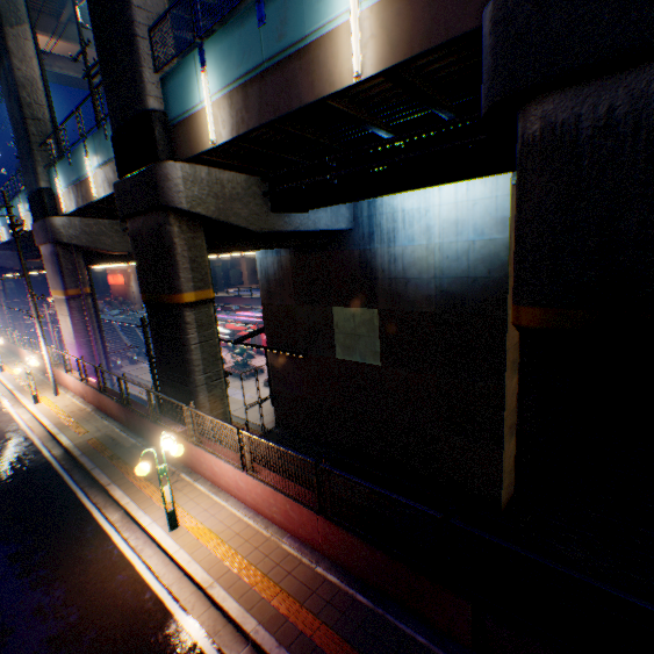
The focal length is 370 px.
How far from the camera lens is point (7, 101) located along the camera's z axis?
21.0 meters

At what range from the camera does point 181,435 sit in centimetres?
1092

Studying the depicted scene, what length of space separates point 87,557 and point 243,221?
11.0 meters

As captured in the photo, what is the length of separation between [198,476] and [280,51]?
36.6 feet

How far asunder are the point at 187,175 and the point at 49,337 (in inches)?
2847

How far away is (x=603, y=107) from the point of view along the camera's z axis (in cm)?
467

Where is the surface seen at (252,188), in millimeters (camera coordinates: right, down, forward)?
(-2813, -5168, 13990)

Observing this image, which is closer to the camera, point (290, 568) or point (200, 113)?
point (290, 568)

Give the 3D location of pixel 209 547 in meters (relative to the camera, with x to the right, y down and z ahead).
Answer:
(-2.60, 4.89, 8.01)

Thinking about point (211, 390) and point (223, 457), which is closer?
point (223, 457)

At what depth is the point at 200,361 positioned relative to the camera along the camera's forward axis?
1353 centimetres

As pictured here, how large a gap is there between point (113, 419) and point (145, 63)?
1295 cm

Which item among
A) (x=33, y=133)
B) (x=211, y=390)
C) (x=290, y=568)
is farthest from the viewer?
(x=33, y=133)

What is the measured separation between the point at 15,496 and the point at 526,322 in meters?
14.3

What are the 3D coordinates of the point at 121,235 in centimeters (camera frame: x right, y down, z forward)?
(-1311, -581, 2333)

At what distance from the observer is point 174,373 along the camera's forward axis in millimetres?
14162

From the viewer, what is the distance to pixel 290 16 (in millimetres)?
8136

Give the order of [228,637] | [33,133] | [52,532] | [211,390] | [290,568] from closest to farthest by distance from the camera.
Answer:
1. [228,637]
2. [290,568]
3. [52,532]
4. [211,390]
5. [33,133]

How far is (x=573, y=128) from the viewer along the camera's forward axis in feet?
16.0

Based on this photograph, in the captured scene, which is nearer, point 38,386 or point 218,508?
point 218,508

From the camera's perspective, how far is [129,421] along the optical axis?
13.9m

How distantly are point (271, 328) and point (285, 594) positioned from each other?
18863 millimetres

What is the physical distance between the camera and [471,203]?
15043 millimetres
